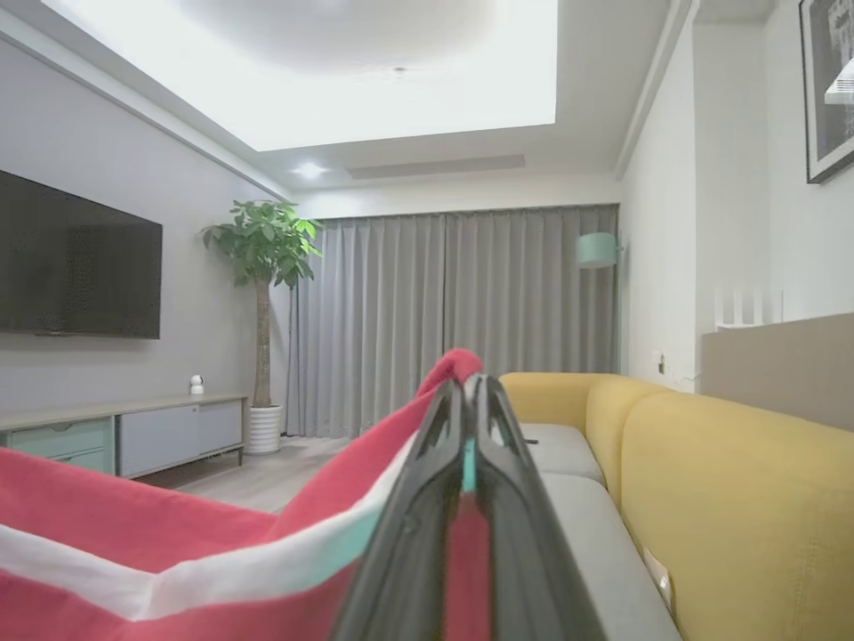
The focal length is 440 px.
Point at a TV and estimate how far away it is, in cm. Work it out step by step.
Location: (28, 257)
Edges: (22, 333), (30, 181)
Size in pixels = sqrt((30 - 22)^2 + (333 - 181)^2) = 152 px
Real size: about 71.1 cm
Depth = focal length * real size / size in pixels = 440 * 71.1 / 152 = 205.8 cm
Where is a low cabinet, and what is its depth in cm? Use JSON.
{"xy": [116, 435], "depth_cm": 213.6}
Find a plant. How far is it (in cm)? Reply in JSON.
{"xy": [262, 257], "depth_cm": 339.4}
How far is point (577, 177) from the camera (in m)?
3.763
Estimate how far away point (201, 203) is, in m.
3.122
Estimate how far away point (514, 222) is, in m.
3.892
